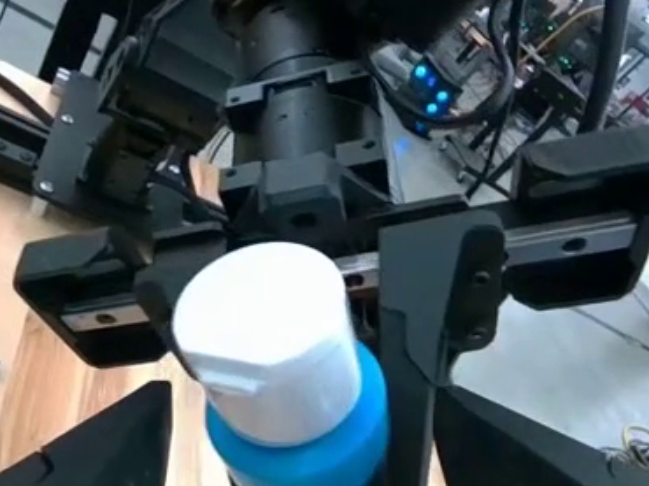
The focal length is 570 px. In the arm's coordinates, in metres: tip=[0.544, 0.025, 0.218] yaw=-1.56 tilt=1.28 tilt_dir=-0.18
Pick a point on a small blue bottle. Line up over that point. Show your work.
Small blue bottle: pixel (279, 362)
Going straight down, the gripper lands at: (305, 406)
Error right in the image ≈ -0.019 m
Error up in the image ≈ -0.015 m (as if seen from straight overhead; perspective puts the point's pixel above the landing spot)
Image right, in the arm's axes = (cos(yaw), sin(yaw)) = (cos(-1.56), sin(-1.56)) = (0.011, -1.000)
Image up, in the arm's axes = (-sin(yaw), cos(yaw)) = (1.000, 0.011)
Move = error right * image right + error up * image up = -0.019 * (0.011, -1.000) + (-0.015) * (1.000, 0.011) = (-0.015, 0.019) m
Goal = tip + move = (0.544, 0.025) + (-0.015, 0.019) = (0.529, 0.044) m
Length of the move = sqrt((-0.015)^2 + 0.019^2) = 0.024 m
Already lined up (within 0.02 m)? 0.024 >= 0.02, so no
